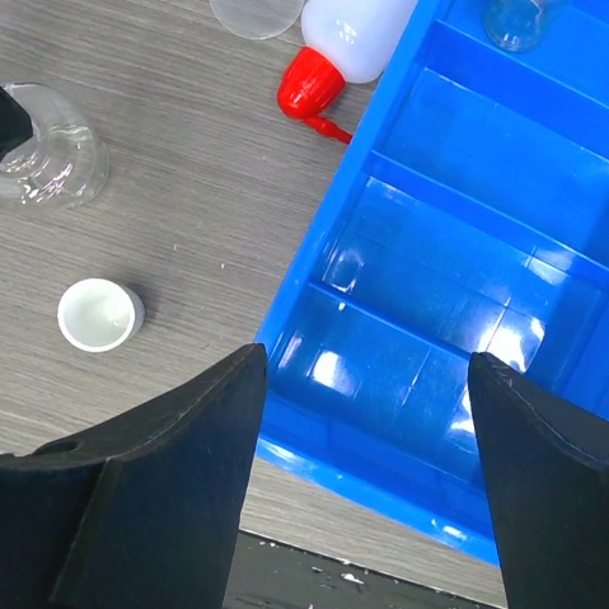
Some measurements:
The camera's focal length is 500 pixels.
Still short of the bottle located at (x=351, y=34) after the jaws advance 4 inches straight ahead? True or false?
true
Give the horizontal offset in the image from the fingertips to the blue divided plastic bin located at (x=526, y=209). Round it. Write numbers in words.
four inches right
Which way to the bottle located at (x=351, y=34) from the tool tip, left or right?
left
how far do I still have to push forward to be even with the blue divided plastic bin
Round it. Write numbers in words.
seven inches
